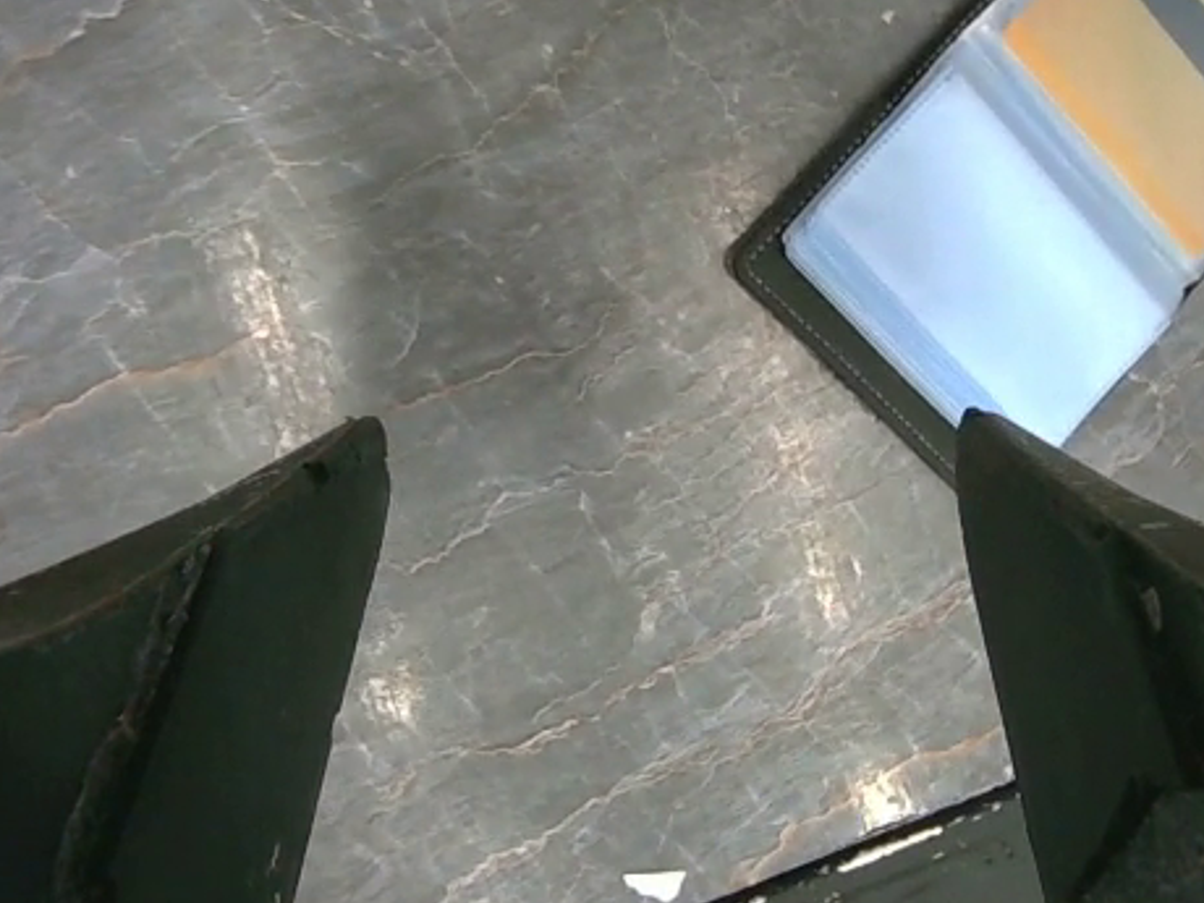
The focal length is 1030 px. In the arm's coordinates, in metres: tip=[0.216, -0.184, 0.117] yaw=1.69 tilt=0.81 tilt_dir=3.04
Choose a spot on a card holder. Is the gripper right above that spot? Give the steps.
Card holder: at (1014, 221)
Spot straight below the gripper: (579, 360)
Offset right in the picture ~ 0.110 m
Offset up in the picture ~ 0.034 m
Picture right, in the arm's axes = (cos(yaw), sin(yaw)) = (cos(1.69), sin(1.69)) = (-0.119, 0.993)
Picture up, in the arm's axes = (-sin(yaw), cos(yaw)) = (-0.993, -0.119)
Move = offset right * picture right + offset up * picture up = 0.110 * (-0.119, 0.993) + 0.034 * (-0.993, -0.119) = (-0.047, 0.105) m
New position = tip + move = (0.216, -0.184) + (-0.047, 0.105) = (0.169, -0.079) m
Distance to move = sqrt((-0.047)**2 + 0.105**2) = 0.115 m
Lined up (within 0.02 m)? 0.115 >= 0.02, so no
